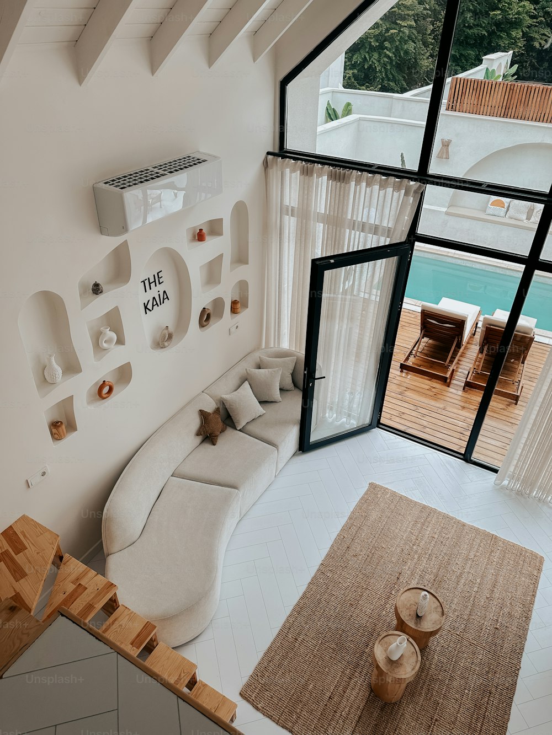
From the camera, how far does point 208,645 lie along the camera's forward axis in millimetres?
3678

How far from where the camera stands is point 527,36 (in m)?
3.63

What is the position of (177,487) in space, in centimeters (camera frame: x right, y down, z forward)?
(-80, 97, 434)

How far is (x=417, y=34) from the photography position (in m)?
4.04

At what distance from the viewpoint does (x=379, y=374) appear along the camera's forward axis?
5.24 m

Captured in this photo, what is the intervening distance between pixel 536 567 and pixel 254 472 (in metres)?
2.40

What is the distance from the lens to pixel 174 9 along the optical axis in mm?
3152

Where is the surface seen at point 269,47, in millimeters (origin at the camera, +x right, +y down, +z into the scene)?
(-49, -2481, 4148)

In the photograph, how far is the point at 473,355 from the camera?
6.68m

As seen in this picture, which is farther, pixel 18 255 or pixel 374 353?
pixel 374 353

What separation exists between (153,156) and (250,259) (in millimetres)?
1653

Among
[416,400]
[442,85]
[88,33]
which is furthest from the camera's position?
[416,400]

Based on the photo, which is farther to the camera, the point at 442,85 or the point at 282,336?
the point at 282,336

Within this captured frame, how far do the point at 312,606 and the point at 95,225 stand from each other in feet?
10.1

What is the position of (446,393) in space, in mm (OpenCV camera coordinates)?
(1974, 306, 6188)

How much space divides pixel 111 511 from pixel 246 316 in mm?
2429

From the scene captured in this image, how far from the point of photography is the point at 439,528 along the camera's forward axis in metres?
4.59

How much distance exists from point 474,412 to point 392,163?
2911 millimetres

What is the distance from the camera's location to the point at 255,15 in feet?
11.4

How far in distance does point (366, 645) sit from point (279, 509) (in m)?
1.33

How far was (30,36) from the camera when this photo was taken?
8.66ft

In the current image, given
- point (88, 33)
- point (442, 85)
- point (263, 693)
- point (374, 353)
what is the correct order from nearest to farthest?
1. point (88, 33)
2. point (263, 693)
3. point (442, 85)
4. point (374, 353)

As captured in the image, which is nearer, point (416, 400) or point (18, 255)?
point (18, 255)
